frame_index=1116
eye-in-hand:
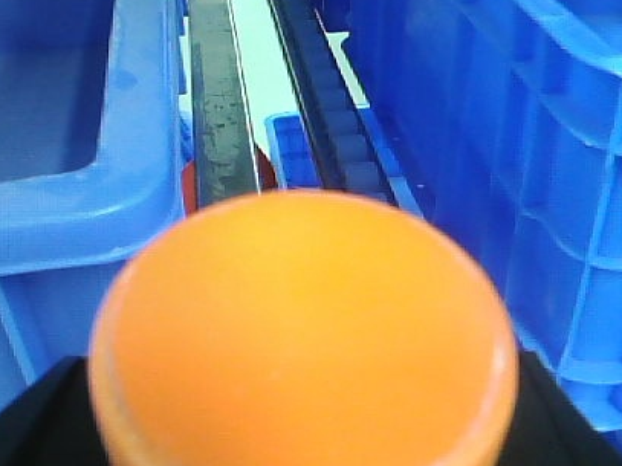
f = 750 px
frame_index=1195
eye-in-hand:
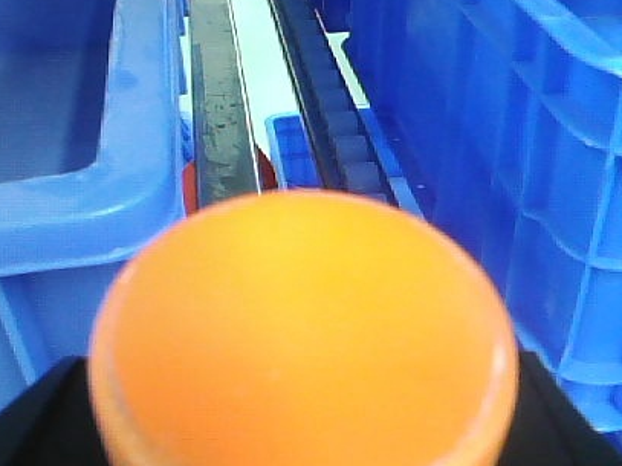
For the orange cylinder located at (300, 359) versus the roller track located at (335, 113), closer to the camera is the orange cylinder.
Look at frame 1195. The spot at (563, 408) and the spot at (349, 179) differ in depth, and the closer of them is the spot at (563, 408).
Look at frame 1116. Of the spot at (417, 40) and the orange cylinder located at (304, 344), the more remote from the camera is the spot at (417, 40).
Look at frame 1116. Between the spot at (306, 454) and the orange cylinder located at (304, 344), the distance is 12 millimeters.
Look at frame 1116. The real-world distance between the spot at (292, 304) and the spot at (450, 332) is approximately 17 millimeters.
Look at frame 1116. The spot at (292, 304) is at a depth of 84 millimeters.
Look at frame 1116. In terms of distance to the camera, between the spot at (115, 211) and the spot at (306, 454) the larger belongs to the spot at (115, 211).
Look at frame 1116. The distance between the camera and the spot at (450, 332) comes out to 82 millimeters.
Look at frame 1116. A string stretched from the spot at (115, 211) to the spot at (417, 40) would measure 279 millimeters.
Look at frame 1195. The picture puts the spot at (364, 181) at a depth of 455 millimeters.
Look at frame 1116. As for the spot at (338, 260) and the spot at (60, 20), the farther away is the spot at (60, 20).
